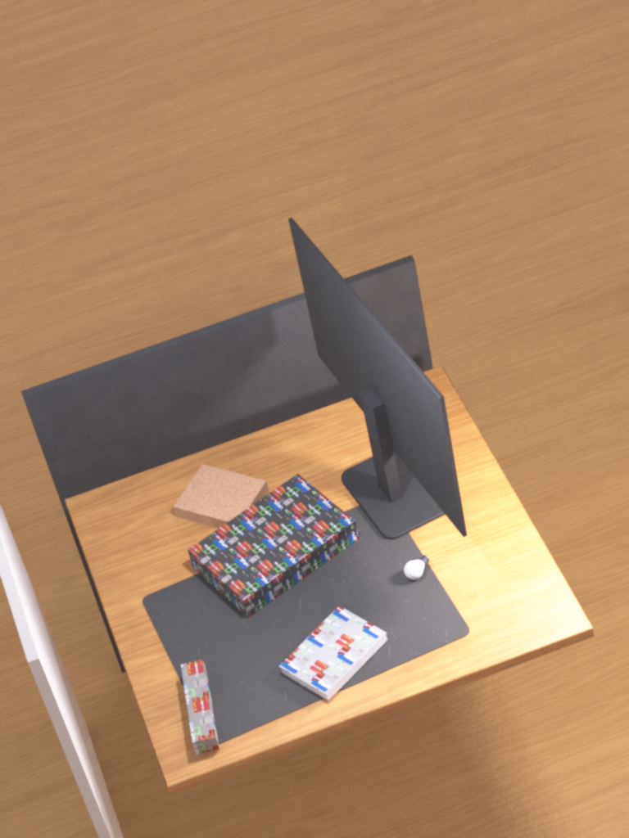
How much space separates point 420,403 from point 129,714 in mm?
1433

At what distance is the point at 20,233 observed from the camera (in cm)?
635.0

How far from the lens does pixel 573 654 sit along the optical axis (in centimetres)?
496.6

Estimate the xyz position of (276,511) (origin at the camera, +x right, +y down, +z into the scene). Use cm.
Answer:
(-7.6, 18.4, 435.1)

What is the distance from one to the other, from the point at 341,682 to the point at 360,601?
204mm

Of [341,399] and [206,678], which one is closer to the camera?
[206,678]

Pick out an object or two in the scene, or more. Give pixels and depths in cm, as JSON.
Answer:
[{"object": "monitor", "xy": [389, 403], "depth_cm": 416.7}, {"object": "book", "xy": [333, 653], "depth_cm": 412.1}]

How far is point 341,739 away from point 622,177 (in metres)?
1.994

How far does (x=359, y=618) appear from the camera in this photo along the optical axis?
13.683ft

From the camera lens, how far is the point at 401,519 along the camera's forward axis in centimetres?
434.3

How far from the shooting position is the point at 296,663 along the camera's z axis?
162.15 inches

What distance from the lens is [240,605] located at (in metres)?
4.237

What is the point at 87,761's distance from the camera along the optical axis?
4211 millimetres

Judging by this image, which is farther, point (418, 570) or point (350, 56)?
point (350, 56)

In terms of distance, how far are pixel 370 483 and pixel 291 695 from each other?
53.3 cm

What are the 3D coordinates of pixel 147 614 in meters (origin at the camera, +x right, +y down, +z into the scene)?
(-0.328, 0.382, 4.292)

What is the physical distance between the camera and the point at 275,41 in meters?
6.815

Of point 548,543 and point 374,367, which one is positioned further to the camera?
point 548,543
